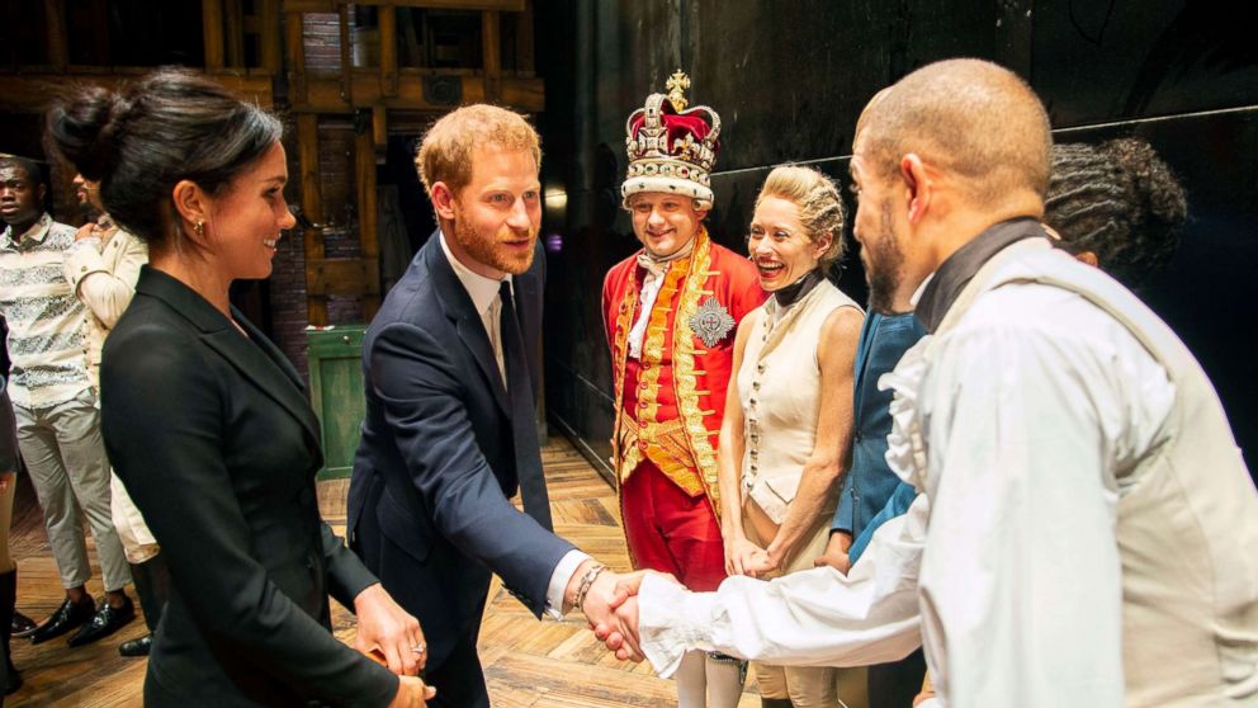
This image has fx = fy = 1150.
Is the green wooden crate further back in the scene than the ornate crown?
(a) Yes (b) No
(a)
What is the depth value of the shirt cuff at pixel x=672, y=622?
(a) 0.98 m (b) 1.67 m
(b)
the spot at pixel x=1187, y=289 further than 1.1 m from cam
(a) No (b) Yes
(b)
Compute the depth of the spot at pixel x=1101, y=344 in camera coordinates.
(a) 1.83 m (b) 2.91 m (c) 1.15 m
(c)
The spot at pixel x=485, y=511 and the spot at pixel x=965, y=551: which is further from the camera?
(a) the spot at pixel x=485, y=511 (b) the spot at pixel x=965, y=551
(a)
How far is the green wooden crate at pixel x=337, y=393 away from the ornate crown at pixel x=671, y=145?
(a) 1.83 m (b) 2.76 m
(b)
How far from the shirt cuff at pixel x=672, y=622 is the spot at pixel x=965, y=551?
(a) 0.63 m (b) 0.09 m (c) 0.33 m (d) 0.17 m
(a)
